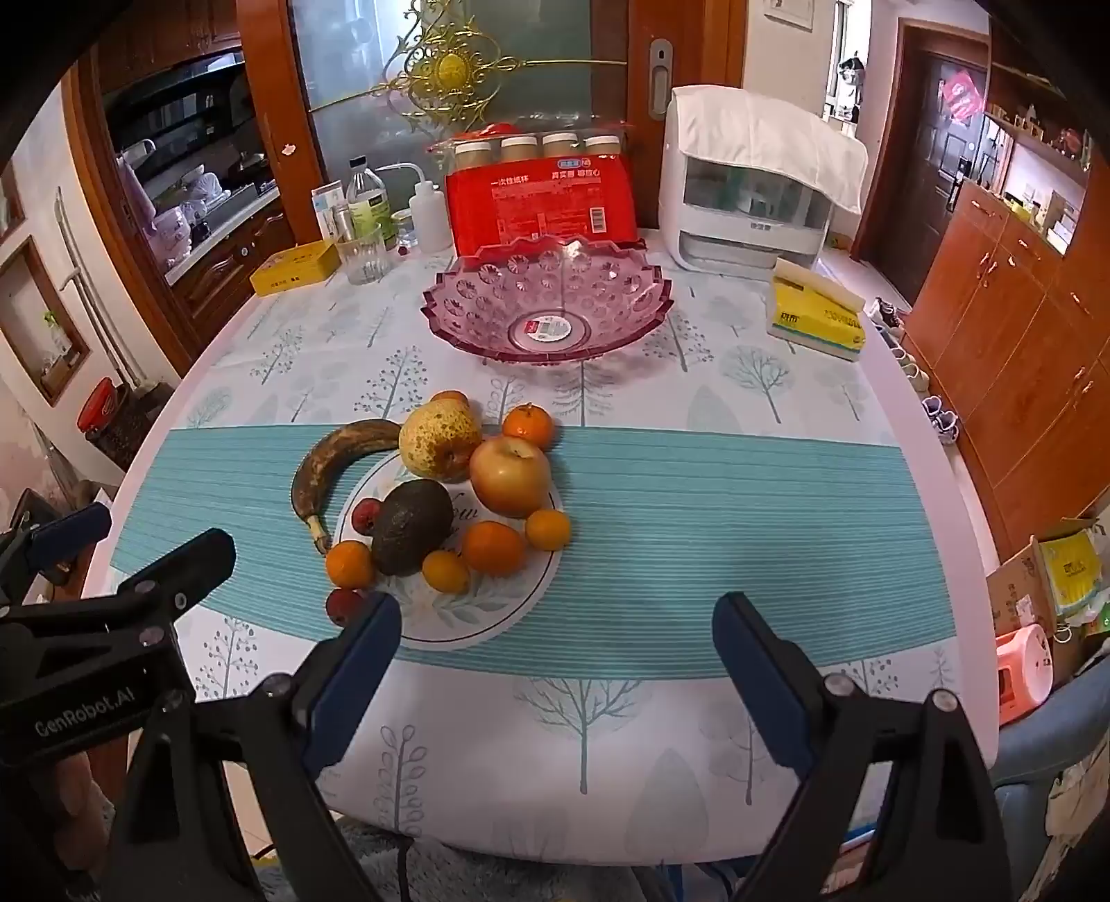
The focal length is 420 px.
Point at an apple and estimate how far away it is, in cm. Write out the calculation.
Location: (510, 471)
Opposite edges: (469, 469), (549, 484)
Span in the image = sqrt((549 - 469)^2 + (484 - 469)^2) = 81 px
Physical span ≈ 6.3 cm
Depth = focal length * physical span / span in the image = 420 * 6.3 / 81 = 32.7 cm
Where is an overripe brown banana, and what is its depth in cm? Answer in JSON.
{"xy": [356, 440], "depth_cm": 37.6}
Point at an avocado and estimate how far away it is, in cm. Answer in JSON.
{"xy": [414, 521], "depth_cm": 30.2}
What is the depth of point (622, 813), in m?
0.218
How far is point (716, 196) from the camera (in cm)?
46.5
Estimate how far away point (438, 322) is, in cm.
40.5
